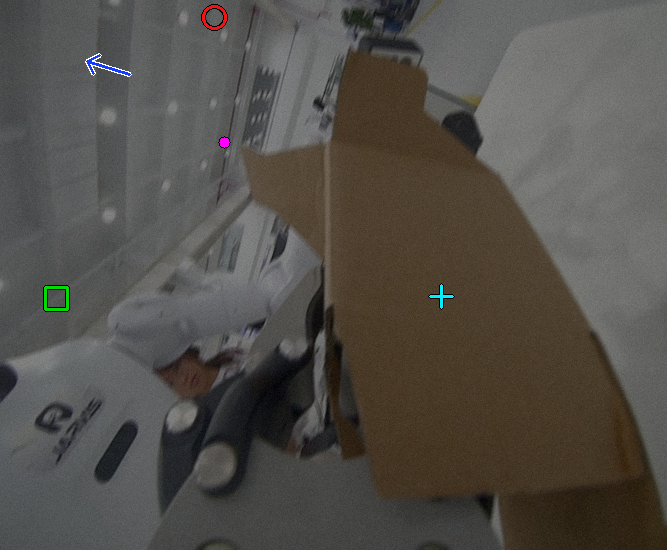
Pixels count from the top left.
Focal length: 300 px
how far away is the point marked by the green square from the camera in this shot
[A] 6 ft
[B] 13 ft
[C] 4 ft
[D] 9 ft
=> [B] 13 ft
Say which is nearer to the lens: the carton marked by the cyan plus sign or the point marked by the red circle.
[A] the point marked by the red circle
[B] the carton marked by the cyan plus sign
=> [B] the carton marked by the cyan plus sign
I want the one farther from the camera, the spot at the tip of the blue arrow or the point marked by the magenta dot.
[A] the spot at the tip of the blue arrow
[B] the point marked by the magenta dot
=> [B] the point marked by the magenta dot
